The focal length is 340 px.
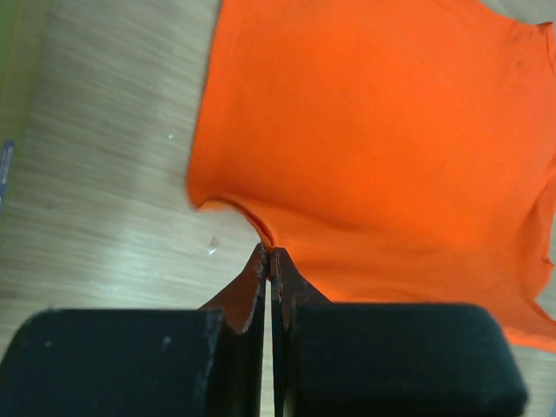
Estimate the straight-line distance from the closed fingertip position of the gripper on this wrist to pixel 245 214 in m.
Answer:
0.16

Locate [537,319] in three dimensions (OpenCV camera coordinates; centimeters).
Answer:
(37.6, 15.8, 49.0)

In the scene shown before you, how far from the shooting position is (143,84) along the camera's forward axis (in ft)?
0.84

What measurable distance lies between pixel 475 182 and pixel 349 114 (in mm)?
208

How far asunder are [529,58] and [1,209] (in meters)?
0.57

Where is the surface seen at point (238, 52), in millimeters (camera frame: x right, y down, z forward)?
(-33, -130, 279)

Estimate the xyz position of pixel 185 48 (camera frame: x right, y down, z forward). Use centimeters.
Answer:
(-7.3, -12.7, 26.5)

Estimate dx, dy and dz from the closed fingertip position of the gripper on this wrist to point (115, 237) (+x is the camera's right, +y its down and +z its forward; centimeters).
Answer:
(-12.3, 0.3, 11.4)

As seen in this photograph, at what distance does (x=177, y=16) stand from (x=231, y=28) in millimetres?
42

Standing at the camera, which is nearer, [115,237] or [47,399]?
[47,399]

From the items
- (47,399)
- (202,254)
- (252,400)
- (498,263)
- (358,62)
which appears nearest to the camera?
(47,399)

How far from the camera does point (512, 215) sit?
0.46 m

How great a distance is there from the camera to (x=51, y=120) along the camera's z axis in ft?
0.77

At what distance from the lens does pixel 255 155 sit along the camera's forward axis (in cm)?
29.6

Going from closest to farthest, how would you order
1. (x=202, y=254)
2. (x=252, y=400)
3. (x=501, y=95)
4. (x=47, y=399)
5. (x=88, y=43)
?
(x=47, y=399) < (x=252, y=400) < (x=88, y=43) < (x=202, y=254) < (x=501, y=95)

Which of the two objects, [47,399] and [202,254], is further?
[202,254]

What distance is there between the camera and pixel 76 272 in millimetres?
255

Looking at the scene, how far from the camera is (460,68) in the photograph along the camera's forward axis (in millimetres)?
380

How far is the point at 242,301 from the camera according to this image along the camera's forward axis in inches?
3.36

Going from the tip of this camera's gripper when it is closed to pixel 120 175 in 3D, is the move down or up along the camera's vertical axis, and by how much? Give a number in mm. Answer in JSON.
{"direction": "up", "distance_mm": 44}

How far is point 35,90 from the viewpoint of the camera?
0.23 metres

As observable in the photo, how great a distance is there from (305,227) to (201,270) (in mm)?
102

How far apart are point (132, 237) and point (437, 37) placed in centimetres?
35.9

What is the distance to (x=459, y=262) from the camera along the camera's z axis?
1.393 feet

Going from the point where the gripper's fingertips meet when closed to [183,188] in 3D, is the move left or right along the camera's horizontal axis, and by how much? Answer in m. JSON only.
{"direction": "left", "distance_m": 0.075}

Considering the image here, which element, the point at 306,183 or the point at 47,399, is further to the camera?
the point at 306,183

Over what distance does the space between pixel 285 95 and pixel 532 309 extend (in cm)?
47.6
